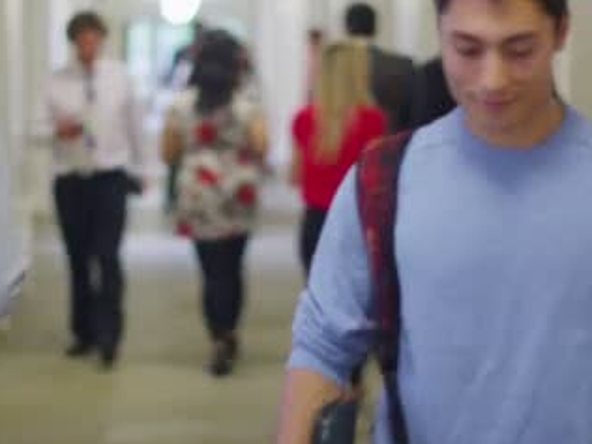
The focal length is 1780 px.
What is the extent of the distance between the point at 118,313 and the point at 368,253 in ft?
19.9

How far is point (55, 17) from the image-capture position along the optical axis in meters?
22.4

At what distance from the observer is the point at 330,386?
2178 millimetres

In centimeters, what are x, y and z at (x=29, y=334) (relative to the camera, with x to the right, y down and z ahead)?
(-140, 59, 933)

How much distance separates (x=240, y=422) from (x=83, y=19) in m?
2.18

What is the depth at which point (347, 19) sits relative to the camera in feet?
24.3

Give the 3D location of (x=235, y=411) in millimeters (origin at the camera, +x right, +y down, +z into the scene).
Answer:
(-244, 757, 7115)

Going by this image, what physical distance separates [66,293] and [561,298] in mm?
9229

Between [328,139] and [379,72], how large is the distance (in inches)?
17.8

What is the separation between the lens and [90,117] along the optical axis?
313 inches

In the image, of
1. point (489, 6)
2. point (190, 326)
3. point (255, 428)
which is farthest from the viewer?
point (190, 326)

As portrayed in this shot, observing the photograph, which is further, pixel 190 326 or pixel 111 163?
pixel 190 326

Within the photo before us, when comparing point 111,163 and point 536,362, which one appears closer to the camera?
point 536,362

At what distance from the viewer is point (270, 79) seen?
91.0 ft

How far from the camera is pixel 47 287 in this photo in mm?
11436

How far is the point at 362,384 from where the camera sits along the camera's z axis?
7.28 m

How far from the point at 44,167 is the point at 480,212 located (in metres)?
15.6

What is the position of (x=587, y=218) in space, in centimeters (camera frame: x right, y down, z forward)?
(34, 0, 209)

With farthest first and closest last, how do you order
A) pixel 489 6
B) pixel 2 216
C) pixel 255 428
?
pixel 255 428 > pixel 2 216 > pixel 489 6

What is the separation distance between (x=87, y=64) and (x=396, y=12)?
3839 mm

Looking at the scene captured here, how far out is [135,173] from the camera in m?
8.10

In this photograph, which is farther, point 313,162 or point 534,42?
point 313,162

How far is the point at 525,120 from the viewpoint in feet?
6.93
